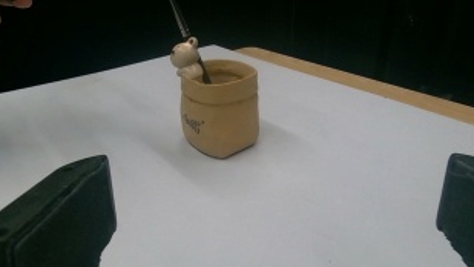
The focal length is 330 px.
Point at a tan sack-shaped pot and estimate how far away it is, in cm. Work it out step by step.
Position in the image: (220, 105)
Edges: (181, 108), (256, 108)
Size in pixels = 256 − 181 = 75 px
Physical size ≈ 7.4 cm
Distance from the camera = focal length × physical size / size in pixels = 330 × 7.4 / 75 = 32.6 cm
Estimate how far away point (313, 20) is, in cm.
154.7
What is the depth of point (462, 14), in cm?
165.6
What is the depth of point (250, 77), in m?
0.303
